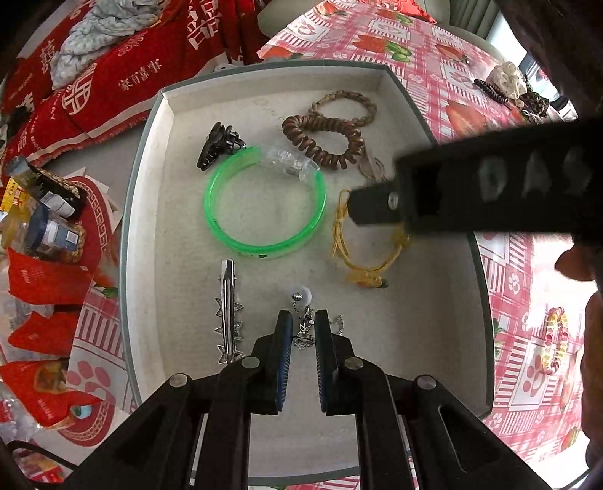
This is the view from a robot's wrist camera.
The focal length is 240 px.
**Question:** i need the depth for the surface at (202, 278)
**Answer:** Estimated at 13.8 centimetres.

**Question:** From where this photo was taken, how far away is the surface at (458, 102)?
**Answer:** It's 20.1 centimetres away.

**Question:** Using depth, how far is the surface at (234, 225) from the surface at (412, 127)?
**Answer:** I get 15.2 centimetres.

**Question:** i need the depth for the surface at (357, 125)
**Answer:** Approximately 17.1 centimetres.

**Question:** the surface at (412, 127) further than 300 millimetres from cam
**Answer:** no

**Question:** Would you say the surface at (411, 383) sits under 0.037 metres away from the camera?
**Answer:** no

